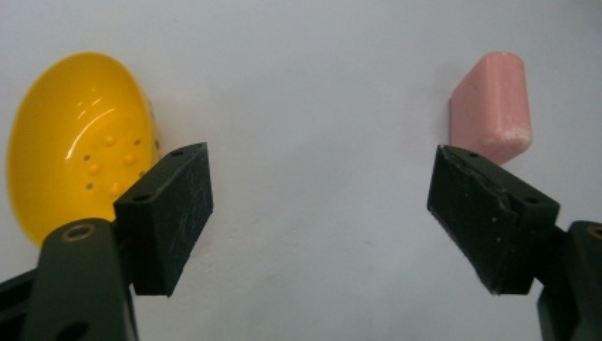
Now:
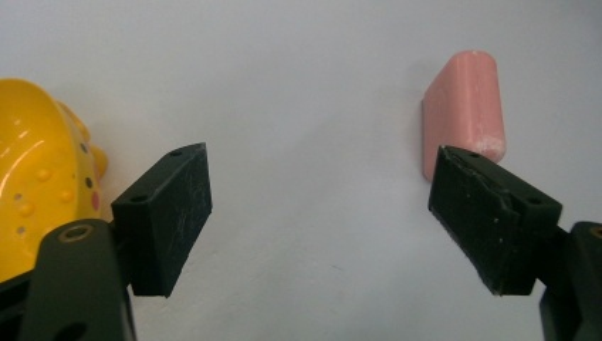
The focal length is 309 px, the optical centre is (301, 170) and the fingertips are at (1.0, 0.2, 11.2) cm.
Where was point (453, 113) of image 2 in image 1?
[483, 106]
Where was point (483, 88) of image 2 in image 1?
[511, 85]
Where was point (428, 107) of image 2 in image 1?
[456, 103]
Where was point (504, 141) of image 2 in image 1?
[531, 131]
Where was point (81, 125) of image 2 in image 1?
[148, 99]
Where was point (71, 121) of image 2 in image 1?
[142, 94]
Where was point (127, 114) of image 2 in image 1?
[179, 95]
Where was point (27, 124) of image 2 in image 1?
[101, 92]
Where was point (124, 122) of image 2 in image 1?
[177, 102]
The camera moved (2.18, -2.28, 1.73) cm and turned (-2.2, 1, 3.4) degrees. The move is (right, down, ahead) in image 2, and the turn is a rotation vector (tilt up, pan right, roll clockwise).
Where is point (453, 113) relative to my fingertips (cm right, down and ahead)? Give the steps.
In image 1: (483, 106)
Lens distortion: small
Without the rotation = (483, 106) rotated by (2.2, -1, -3.4) degrees = (473, 84)
Parallax in y = 84 - 113 = -29 px
Pixels from centre = 84 - 170 = -86 px
Depth = (focal length * move down - pixels from centre * move ahead) / parallax = (309 * (-2.28) - (-86) * 1.73) / (-29) = (-704.52 - (-148.78)) / (-29) = -555.74 / (-29) = 19.2 cm
Right of the camera = (x - centre x) * depth / focal length = (453 - 301) * 19.2 / 309 = 9.4 cm
Down from the camera = (y - centre y) * depth / focal length = (113 - 170) * 19.2 / 309 = -3.5 cm
Offset = (right, down, depth) - fingertips = (9.4, -3.5, 19.2) - (1.0, 0.2, 11.2) = (8.4, -3.7, 8.0) cm
Would the fingertips close on that exact spot? no
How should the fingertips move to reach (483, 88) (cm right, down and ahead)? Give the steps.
In image 1: (511, 85)
Lens distortion: small
Without the rotation = (511, 85) rotated by (2.2, -1, -3.4) degrees = (500, 61)
Parallax in y = 61 - 88 = -27 px
Pixels from centre = 61 - 170 = -109 px
Depth = (focal length * move down - pixels from centre * move ahead) / parallax = (309 * (-2.28) - (-109) * 1.73) / (-27) = (-704.52 - (-188.57)) / (-27) = -515.95 / (-27) = 19.1 cm
Right of the camera ≈ 11.4 cm
Down from the camera ≈ -5.1 cm
Offset = (right, down, depth) - fingertips = (11.4, -5.1, 19.1) - (1.0, 0.2, 11.2) = (10.4, -5.3, 7.9) cm
Would the fingertips close on that exact spot? no
